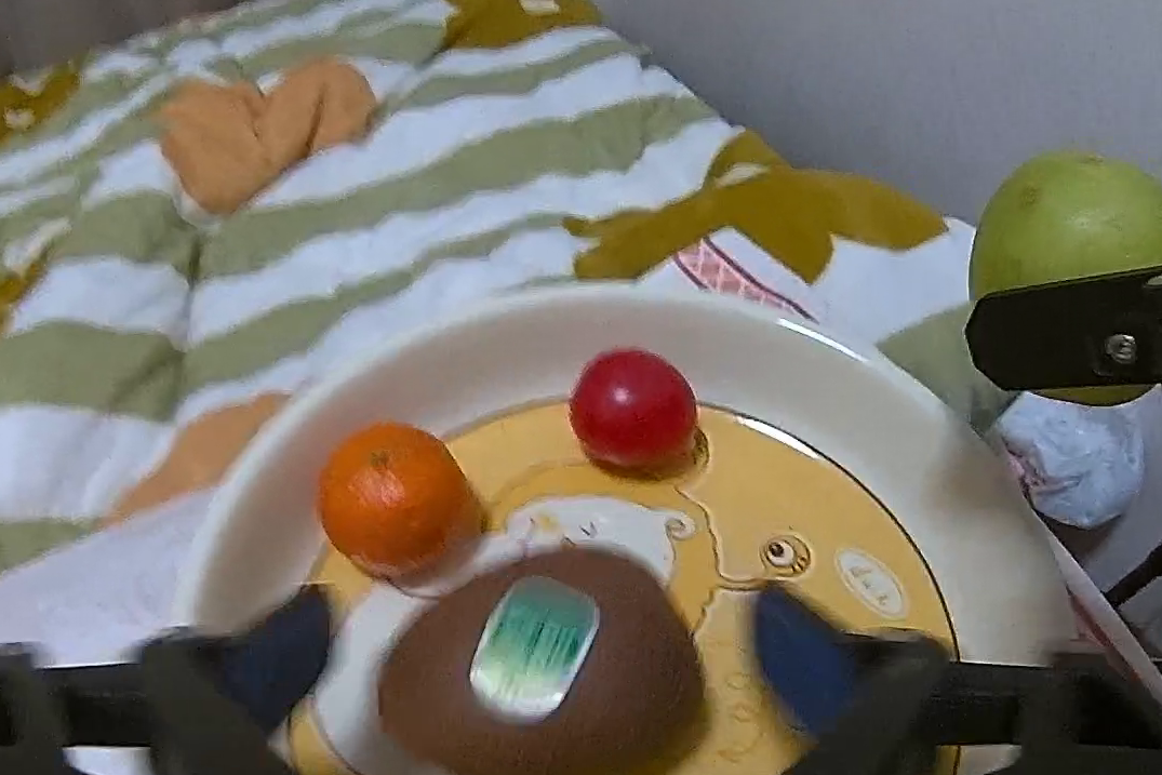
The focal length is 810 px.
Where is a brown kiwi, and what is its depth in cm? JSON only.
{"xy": [543, 683], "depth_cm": 13.6}
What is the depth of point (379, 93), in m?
0.732
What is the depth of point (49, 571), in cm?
22.1
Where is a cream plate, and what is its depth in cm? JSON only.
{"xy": [814, 352], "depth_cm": 21.4}
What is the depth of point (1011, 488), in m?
0.177
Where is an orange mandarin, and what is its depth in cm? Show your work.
Position in the image: (390, 490)
Opposite edges: (353, 433), (432, 568)
Apparent span = √((432 − 353)² + (568 − 433)²) = 156 px
Actual span ≈ 3.8 cm
Distance = focal length × actual span ÷ apparent span = 810 × 3.8 ÷ 156 = 19.7 cm
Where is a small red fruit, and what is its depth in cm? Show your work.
Position in the image: (632, 405)
Opposite edges: (569, 408), (697, 414)
Apparent span = √((697 − 569)² + (414 − 408)²) = 128 px
Actual span ≈ 3.4 cm
Distance = focal length × actual span ÷ apparent span = 810 × 3.4 ÷ 128 = 21.5 cm
